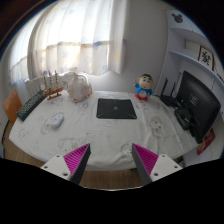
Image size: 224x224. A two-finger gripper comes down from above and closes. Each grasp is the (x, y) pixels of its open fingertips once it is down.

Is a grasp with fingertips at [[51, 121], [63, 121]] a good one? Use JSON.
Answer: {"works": true}

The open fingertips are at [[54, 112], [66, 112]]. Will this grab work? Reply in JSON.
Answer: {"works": false, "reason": "misses"}

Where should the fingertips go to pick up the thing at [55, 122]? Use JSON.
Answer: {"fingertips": [[50, 123], [62, 124]]}

